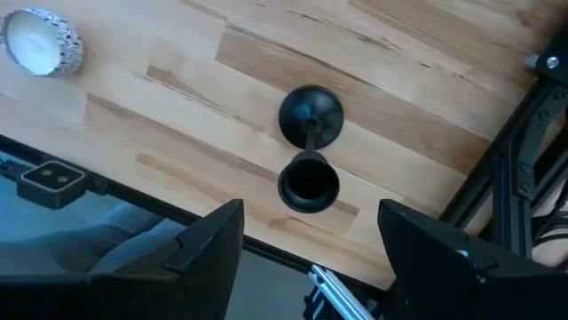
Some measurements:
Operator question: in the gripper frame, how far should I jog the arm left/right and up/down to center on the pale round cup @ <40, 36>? Left: 25.0 cm and up: 7.0 cm.
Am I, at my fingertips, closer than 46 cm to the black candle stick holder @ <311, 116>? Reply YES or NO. YES.
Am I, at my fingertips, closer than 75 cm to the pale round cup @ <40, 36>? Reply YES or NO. YES.
